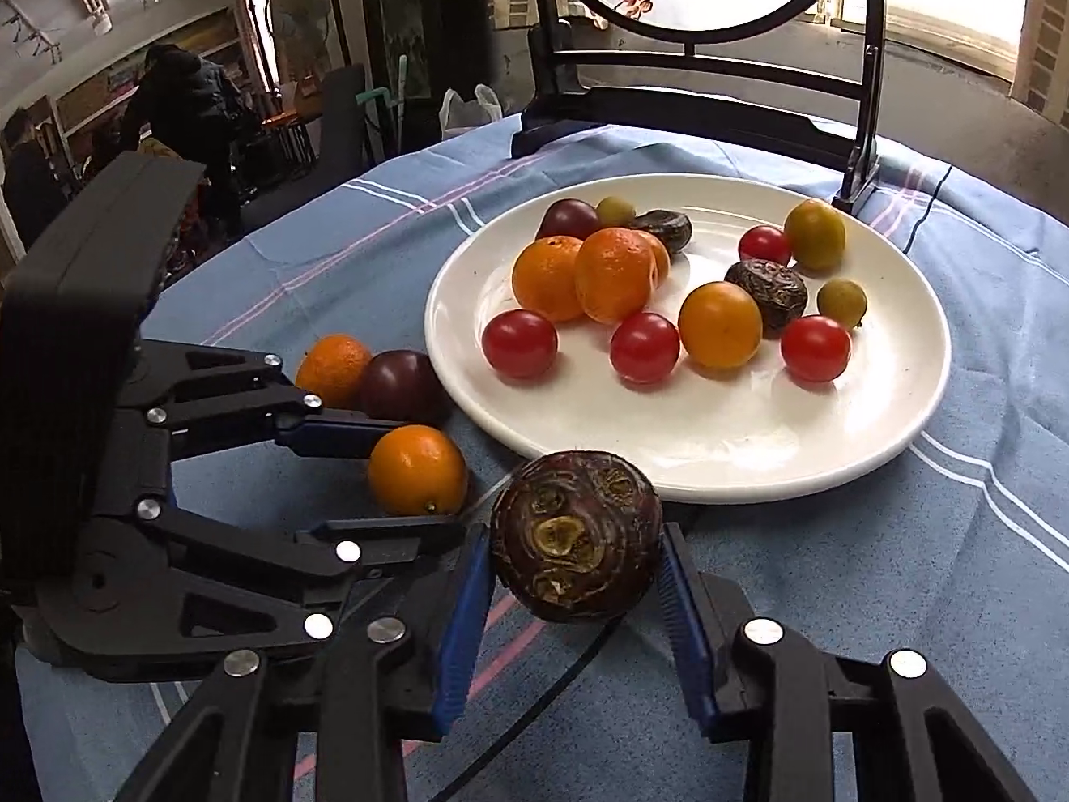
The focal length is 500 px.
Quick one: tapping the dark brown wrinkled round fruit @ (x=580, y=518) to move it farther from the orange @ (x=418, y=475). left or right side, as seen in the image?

Left.

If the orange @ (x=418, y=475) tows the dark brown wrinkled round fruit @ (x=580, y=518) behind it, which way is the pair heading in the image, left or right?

Left.

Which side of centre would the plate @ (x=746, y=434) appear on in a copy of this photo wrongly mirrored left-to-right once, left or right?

Left.

